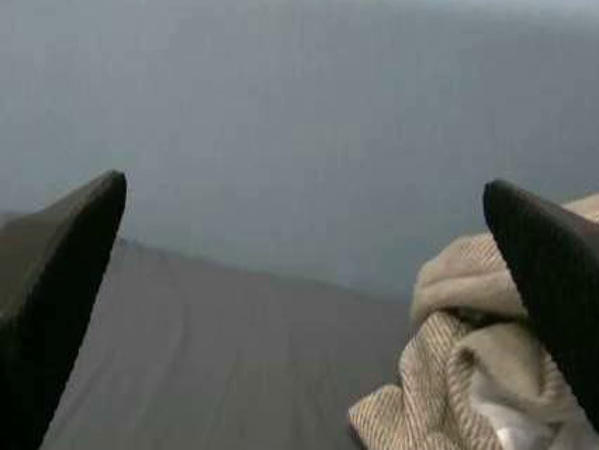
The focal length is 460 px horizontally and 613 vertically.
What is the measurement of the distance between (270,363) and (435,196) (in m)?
0.366

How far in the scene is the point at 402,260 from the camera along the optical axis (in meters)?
0.762

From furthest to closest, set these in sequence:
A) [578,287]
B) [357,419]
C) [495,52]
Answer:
[495,52], [357,419], [578,287]

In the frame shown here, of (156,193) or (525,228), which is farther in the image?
(156,193)

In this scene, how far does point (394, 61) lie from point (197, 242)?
396 millimetres

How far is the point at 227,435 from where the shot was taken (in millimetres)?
407

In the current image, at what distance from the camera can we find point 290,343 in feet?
1.713

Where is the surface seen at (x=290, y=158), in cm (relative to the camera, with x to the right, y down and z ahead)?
(-1.7, -8.1, 73.4)

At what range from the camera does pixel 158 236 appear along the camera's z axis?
79.4 cm

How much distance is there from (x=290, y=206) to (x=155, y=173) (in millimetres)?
236

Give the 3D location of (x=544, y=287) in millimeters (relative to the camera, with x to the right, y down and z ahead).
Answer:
(56, 11, 108)

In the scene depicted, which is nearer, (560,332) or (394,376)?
(560,332)

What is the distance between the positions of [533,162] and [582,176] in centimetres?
7.1

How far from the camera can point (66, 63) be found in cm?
73.4

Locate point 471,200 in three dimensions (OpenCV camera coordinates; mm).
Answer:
(263, -29, 720)

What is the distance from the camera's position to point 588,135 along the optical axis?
682 mm

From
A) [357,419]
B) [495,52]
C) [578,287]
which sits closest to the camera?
[578,287]

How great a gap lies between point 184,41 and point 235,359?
0.409m

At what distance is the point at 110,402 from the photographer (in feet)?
1.382

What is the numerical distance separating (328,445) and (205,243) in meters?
0.440

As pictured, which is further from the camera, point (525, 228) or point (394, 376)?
point (394, 376)

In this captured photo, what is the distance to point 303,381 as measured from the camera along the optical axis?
47.1 centimetres

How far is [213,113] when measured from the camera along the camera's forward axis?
0.729m
